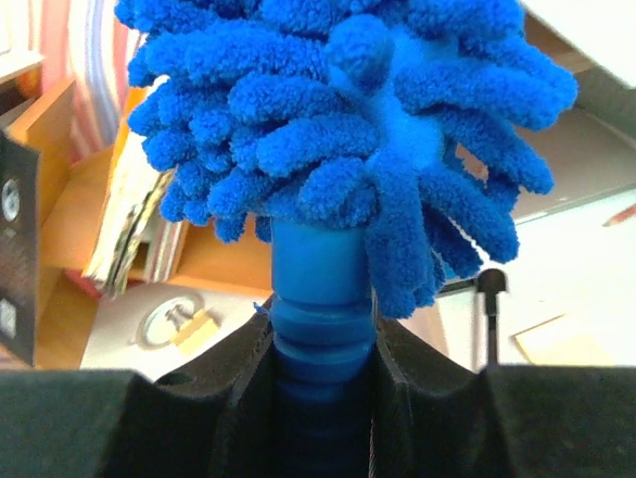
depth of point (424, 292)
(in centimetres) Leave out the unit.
8.7
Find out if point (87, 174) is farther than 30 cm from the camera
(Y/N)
Y
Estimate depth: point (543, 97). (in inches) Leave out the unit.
2.9
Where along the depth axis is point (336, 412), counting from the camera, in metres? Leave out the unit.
0.098
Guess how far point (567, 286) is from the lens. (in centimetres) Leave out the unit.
38.7
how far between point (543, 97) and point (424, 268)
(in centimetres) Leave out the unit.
3.7
